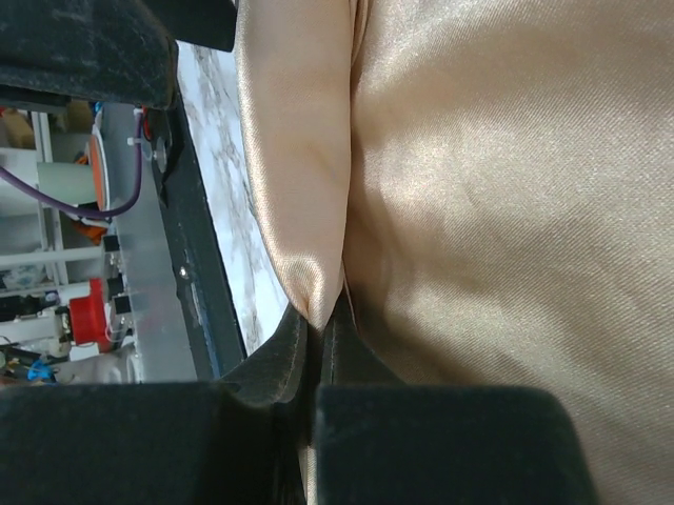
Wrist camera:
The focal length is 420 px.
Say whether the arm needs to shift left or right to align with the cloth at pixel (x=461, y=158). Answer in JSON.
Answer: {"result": "right"}
